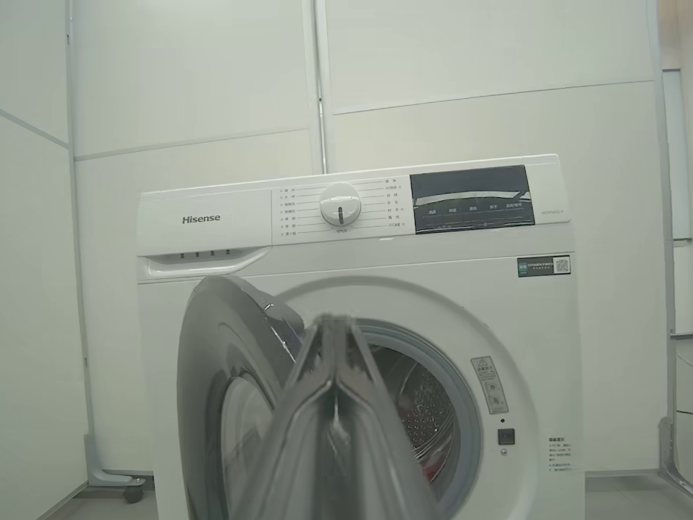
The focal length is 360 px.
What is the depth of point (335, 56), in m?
0.840
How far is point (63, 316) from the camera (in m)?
1.069
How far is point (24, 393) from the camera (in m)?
0.961
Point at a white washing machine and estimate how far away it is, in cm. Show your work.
Pixel: (424, 248)
Edges: (142, 353), (579, 344)
Size in the image = √((579 - 142)² + (353 - 344)²) = 437 px
Actual size ≈ 54.2 cm
Depth = focal length × actual size / size in the image = 360 × 54.2 / 437 = 44.6 cm
